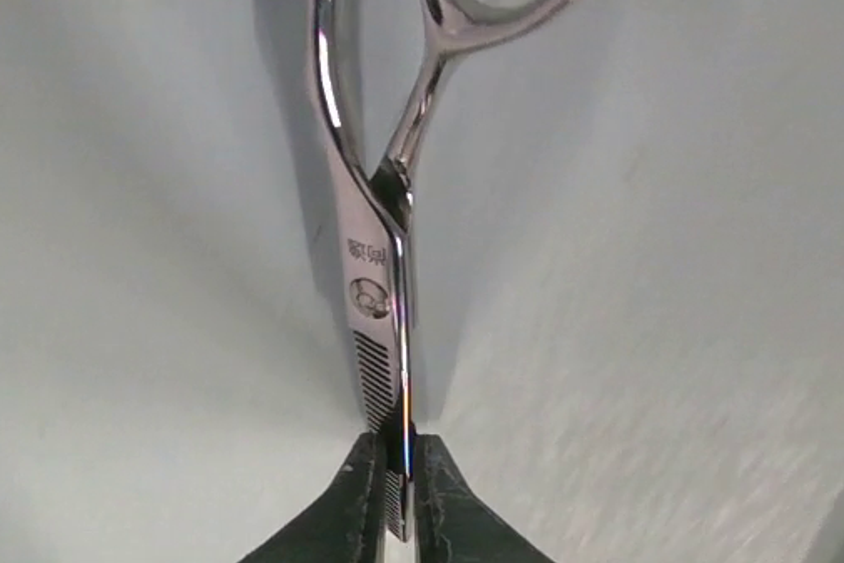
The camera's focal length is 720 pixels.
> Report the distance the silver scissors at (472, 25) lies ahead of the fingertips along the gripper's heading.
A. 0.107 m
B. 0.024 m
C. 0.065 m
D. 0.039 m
B.
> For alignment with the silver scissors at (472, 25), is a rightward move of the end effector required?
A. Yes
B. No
A.
